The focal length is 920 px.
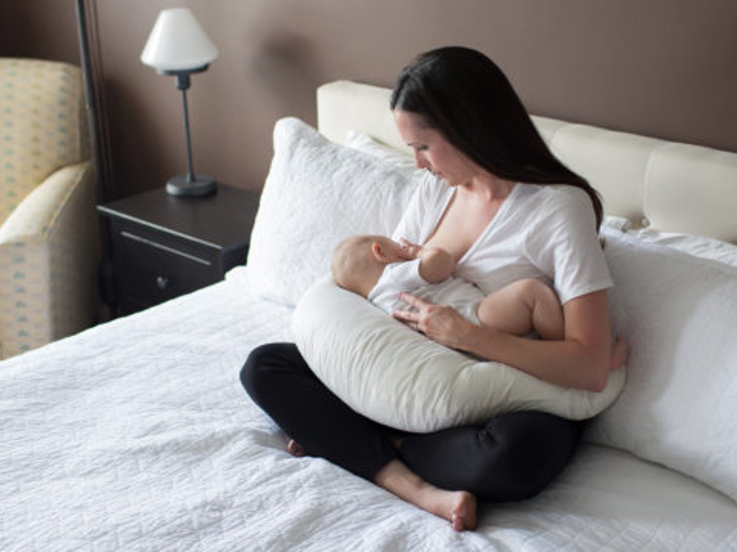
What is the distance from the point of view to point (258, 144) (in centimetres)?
290

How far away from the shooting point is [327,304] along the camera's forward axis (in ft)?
5.28

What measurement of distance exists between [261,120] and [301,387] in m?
1.46

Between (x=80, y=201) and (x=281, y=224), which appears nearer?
(x=281, y=224)

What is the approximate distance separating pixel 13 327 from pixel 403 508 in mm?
1456

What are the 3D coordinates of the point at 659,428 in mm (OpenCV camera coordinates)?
(458, 241, 1429)

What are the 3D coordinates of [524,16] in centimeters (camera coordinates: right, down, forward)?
(36, -60, 212)

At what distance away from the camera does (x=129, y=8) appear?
10.1 feet

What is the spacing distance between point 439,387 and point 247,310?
0.73 m

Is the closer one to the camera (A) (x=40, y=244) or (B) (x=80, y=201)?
(A) (x=40, y=244)

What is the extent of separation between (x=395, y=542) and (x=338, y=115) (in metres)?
1.45

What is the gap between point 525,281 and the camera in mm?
1496

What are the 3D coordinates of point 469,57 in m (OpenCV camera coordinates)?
(0.17, -0.36, 1.52)

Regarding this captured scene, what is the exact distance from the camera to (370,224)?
1.90 metres

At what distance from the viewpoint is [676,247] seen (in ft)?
5.70

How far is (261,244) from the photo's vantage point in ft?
6.76

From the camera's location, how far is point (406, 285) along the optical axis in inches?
63.4

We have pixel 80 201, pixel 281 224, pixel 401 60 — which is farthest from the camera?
pixel 80 201

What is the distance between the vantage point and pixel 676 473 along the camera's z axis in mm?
1446

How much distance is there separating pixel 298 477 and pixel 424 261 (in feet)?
1.38

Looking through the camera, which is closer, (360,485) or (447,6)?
(360,485)

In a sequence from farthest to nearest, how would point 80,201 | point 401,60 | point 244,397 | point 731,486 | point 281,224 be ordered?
point 80,201
point 401,60
point 281,224
point 244,397
point 731,486

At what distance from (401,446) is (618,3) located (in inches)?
42.4
